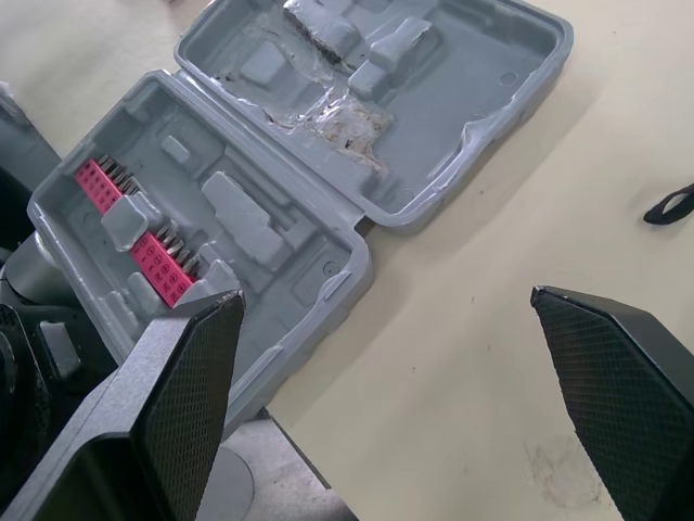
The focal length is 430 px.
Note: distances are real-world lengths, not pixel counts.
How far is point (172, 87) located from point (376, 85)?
0.123 metres

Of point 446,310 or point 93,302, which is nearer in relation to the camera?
point 446,310

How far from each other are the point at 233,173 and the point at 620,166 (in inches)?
6.99

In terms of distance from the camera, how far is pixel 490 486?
0.495 feet

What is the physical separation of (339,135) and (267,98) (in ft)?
0.192

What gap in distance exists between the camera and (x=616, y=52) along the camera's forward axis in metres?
0.192

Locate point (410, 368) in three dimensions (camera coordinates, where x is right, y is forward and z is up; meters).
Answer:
(0.024, 0.172, -0.044)

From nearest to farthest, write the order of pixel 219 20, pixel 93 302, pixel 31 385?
pixel 93 302, pixel 31 385, pixel 219 20

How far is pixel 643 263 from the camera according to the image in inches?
6.33

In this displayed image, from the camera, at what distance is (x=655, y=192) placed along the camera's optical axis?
0.550ft

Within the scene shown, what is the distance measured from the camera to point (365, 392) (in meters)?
0.174

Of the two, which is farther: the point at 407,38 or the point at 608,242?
the point at 407,38

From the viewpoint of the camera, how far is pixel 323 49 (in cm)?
23.5

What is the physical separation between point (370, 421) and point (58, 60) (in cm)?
36.5

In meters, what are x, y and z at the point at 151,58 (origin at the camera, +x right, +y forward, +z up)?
(-0.140, 0.300, 0.143)

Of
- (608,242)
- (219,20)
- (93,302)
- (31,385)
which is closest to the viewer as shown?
(608,242)

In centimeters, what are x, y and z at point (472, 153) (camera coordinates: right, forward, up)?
(5.0, 17.4, 4.3)

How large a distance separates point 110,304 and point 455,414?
170mm

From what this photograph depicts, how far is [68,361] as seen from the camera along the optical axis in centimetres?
25.4

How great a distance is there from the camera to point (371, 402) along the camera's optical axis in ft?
0.564

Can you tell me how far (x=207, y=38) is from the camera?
26.5 centimetres

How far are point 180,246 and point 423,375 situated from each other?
0.438ft

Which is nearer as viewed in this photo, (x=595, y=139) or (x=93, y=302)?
(x=595, y=139)
